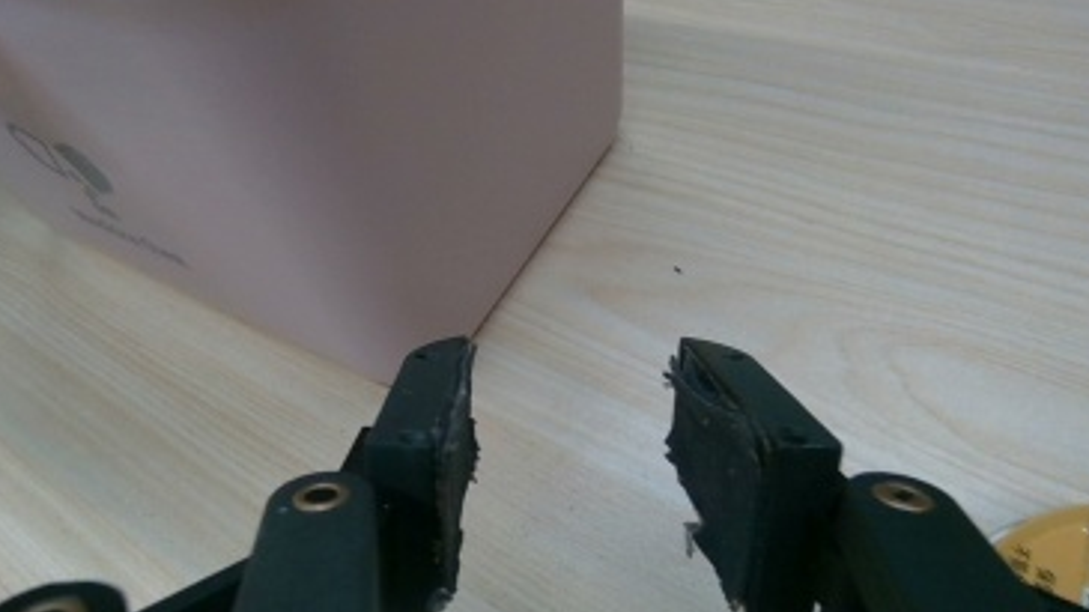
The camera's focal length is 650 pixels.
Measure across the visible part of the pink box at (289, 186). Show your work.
Actual size: about 20.0 cm
Edges: (13, 186), (577, 186)
Size in the image = 577 - 13 = 564 px
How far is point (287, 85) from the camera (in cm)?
11.9
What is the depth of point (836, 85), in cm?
25.3
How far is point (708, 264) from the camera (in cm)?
21.0
